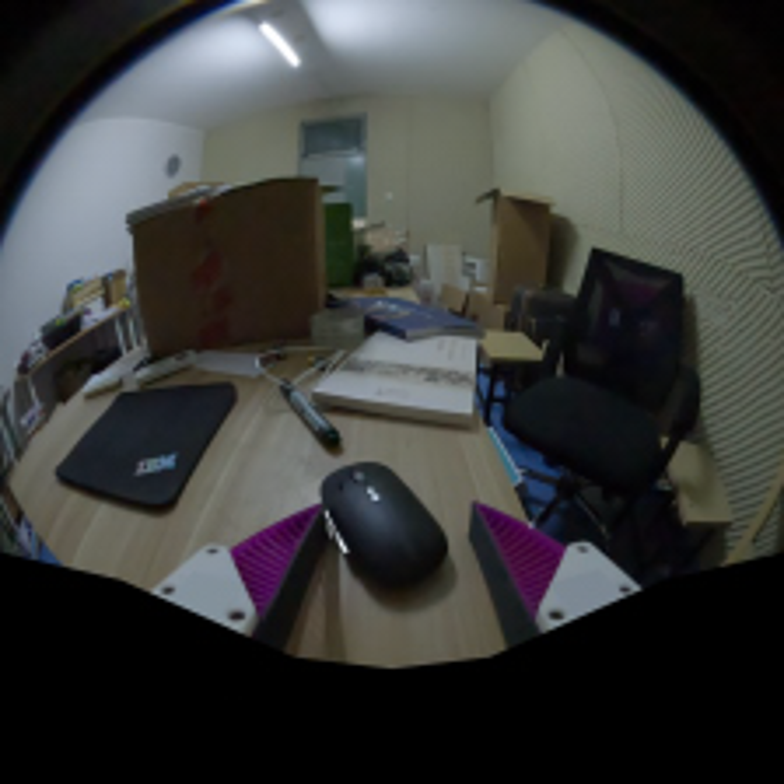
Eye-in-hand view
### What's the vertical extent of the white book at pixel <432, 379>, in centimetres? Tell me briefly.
It's 1.7 cm tall.

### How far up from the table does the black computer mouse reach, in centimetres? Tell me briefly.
It stands 4.0 cm high.

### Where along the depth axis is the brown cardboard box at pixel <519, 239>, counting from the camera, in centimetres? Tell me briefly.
168.5 cm or so.

